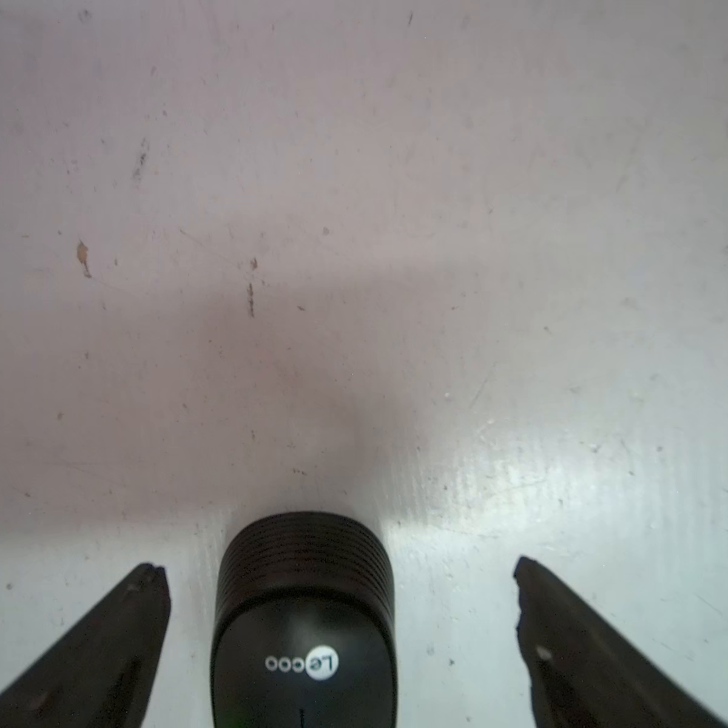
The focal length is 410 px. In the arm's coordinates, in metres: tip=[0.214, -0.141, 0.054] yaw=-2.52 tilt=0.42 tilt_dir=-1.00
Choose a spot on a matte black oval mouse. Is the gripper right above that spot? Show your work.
Matte black oval mouse: at (304, 630)
Where the gripper would land: (333, 517)
Error right in the picture ≈ -0.008 m
Error up in the picture ≈ -0.024 m
Picture right, in the arm's axes = (cos(yaw), sin(yaw)) = (cos(-2.52), sin(-2.52)) = (-0.813, -0.582)
Picture up, in the arm's axes = (-sin(yaw), cos(yaw)) = (0.582, -0.813)
Move = error right × picture right + error up × picture up = -0.008 × (-0.813, -0.582) + (-0.024) × (0.582, -0.813) = (-0.007, 0.024) m
Target = tip + move = (0.214, -0.141) + (-0.007, 0.024) = (0.207, -0.117) m
Distance to move = √((-0.007)² + 0.024²) = 0.025 m
Lined up (within 0.02 m)? 0.025 ≥ 0.02, so no
